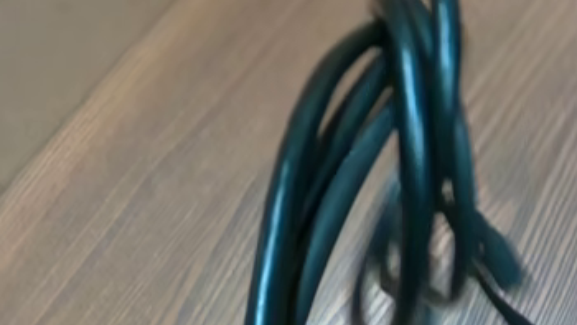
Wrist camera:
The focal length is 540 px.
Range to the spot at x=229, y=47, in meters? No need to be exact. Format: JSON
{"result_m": 0.56}

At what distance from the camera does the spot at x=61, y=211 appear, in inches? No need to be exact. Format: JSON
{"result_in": 20}

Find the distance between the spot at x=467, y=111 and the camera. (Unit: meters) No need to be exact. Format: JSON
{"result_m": 0.42}

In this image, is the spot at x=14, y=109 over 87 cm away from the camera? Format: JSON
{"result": false}

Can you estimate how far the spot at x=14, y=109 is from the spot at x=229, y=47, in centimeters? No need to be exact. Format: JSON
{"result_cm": 23}

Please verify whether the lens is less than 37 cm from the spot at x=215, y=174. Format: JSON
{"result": false}

